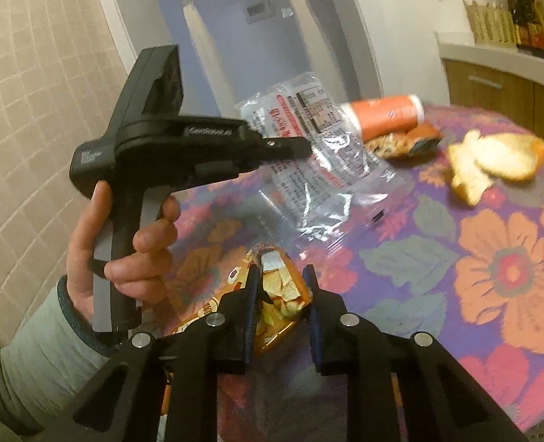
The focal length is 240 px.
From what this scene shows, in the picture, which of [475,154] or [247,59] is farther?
[247,59]

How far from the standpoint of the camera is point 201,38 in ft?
2.705

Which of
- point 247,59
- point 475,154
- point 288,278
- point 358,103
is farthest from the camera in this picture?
point 247,59

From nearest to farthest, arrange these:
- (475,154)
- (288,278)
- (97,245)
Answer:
(288,278) < (97,245) < (475,154)

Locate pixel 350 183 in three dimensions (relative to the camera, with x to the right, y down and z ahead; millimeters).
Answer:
(64, -31, 190)

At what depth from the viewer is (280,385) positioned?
12.1 cm

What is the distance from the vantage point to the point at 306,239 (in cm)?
21.5

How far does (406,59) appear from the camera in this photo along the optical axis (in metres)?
0.537

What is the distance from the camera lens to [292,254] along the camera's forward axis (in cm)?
20.8

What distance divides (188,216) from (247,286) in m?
0.278

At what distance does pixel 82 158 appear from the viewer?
0.114 meters

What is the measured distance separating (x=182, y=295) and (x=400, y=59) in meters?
0.799

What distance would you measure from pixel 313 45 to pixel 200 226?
0.922 metres

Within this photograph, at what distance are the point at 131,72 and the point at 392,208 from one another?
241mm

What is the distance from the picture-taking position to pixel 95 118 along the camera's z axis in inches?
20.61

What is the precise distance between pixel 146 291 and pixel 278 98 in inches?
7.20

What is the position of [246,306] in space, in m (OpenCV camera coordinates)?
(-0.010, 0.032, 0.088)

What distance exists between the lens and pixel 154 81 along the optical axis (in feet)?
0.434

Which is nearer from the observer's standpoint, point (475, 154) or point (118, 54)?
point (475, 154)

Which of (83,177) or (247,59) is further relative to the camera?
(247,59)

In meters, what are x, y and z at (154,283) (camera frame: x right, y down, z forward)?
(-0.080, 0.042, 0.149)

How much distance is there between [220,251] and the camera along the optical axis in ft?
0.828

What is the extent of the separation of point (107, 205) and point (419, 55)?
33.08 inches
